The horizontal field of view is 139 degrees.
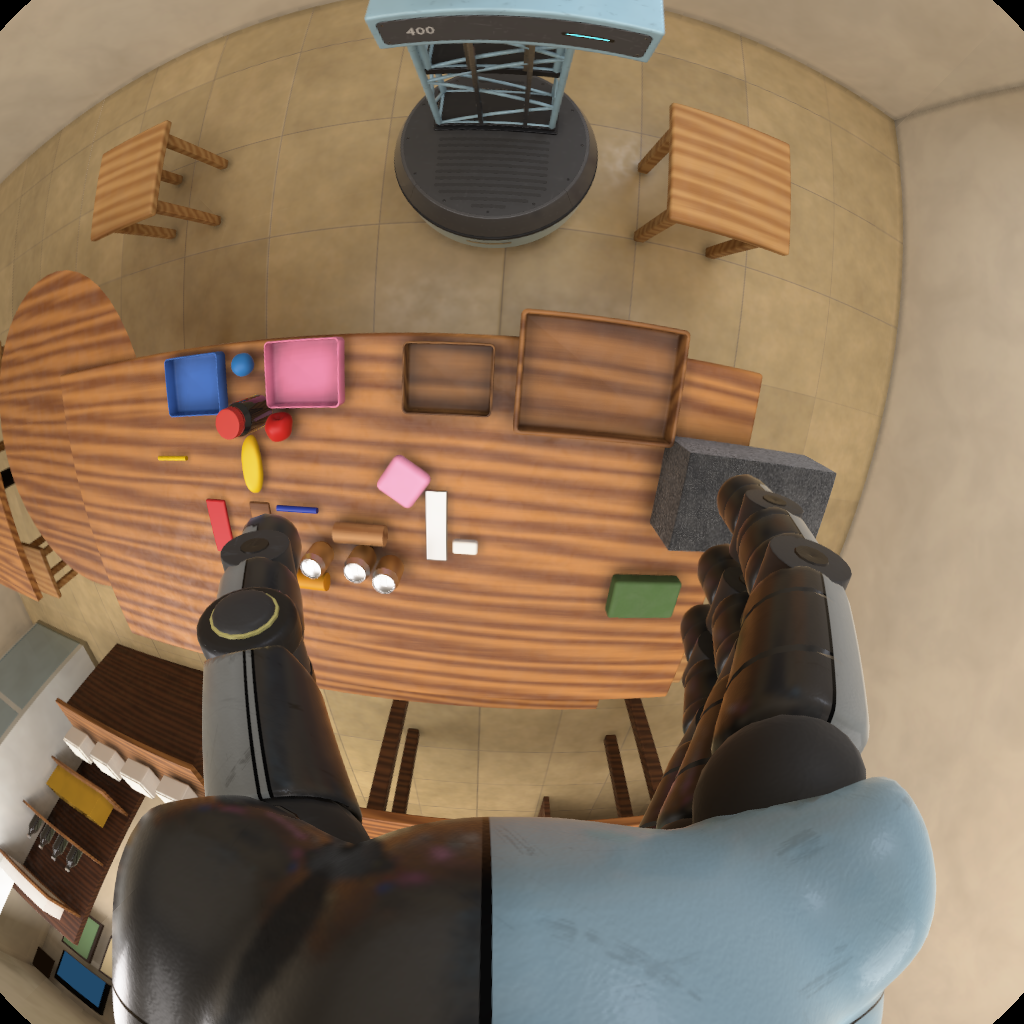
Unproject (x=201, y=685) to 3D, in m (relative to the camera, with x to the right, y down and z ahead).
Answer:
(-1.946, 1.088, 2.000)

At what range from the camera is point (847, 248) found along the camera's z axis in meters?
1.157

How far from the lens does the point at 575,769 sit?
2.440 metres

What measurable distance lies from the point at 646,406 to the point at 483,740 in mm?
2225

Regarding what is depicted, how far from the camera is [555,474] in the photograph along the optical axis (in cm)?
81.2

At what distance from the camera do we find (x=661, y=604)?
35.35 inches

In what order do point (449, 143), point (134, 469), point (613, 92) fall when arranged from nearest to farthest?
point (134, 469)
point (449, 143)
point (613, 92)

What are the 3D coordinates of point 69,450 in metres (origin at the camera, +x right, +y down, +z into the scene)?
(-1.340, -0.186, 0.768)

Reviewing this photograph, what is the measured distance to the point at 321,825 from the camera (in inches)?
1.95

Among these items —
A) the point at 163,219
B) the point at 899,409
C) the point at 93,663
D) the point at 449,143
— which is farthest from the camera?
the point at 93,663

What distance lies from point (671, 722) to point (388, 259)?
2776 millimetres

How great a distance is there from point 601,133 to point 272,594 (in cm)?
170.3

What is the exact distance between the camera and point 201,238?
1138 millimetres

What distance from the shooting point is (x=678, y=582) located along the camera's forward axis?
0.881m

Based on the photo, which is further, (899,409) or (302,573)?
(899,409)

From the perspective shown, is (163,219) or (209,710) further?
(163,219)

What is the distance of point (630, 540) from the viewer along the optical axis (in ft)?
2.867

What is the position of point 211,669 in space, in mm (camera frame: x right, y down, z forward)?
(-68, 36, 75)

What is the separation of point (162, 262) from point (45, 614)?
3.451 meters

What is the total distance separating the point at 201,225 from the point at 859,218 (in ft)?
9.178

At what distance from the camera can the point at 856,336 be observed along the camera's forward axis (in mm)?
1320

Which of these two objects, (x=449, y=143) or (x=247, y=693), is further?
(x=449, y=143)

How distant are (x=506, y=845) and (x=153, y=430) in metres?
1.142
